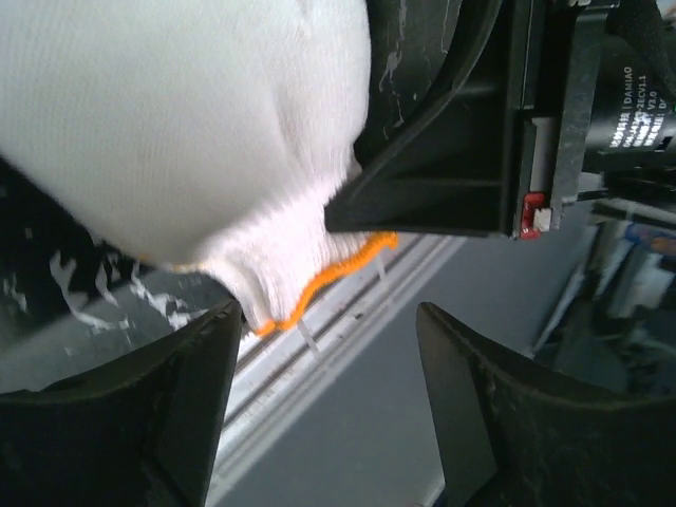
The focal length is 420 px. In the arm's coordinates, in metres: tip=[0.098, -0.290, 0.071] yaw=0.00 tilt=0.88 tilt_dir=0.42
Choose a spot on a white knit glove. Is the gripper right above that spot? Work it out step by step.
White knit glove: pixel (191, 127)
Where the gripper would land: (257, 268)
Offset right in the picture ≈ -0.016 m
Offset up in the picture ≈ 0.060 m
Picture right, in the arm's axes = (cos(yaw), sin(yaw)) = (cos(0.00), sin(0.00)) = (1.000, 0.000)
Picture up, in the arm's axes = (-sin(yaw), cos(yaw)) = (0.000, 1.000)
Move = offset right * picture right + offset up * picture up = -0.016 * (1.000, 0.000) + 0.060 * (0.000, 1.000) = (-0.016, 0.060) m
Target = tip + move = (0.098, -0.290) + (-0.016, 0.060) = (0.082, -0.230) m
Length of the move = sqrt((-0.016)^2 + 0.060^2) = 0.062 m
Lined up (within 0.02 m)? 0.062 >= 0.02, so no
